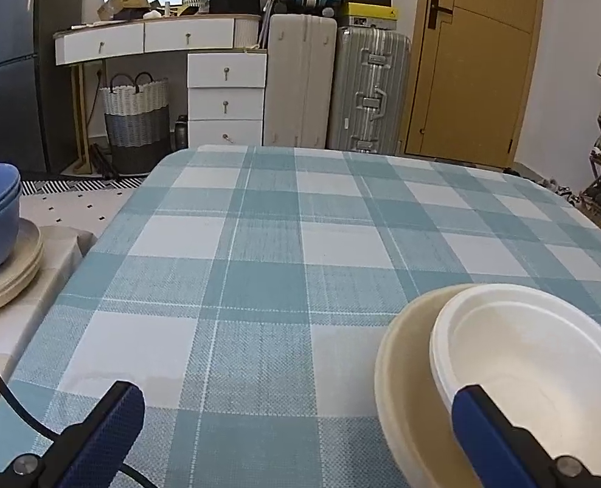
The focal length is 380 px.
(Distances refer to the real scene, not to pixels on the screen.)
The spot at pixel (294, 175) lies at a distance from the spot at pixel (417, 109) of about 8.5ft.
The camera sees the spot at pixel (337, 47) at a depth of 5.9ft.
The range from the camera to the spot at pixel (280, 157) is 2.0ft.
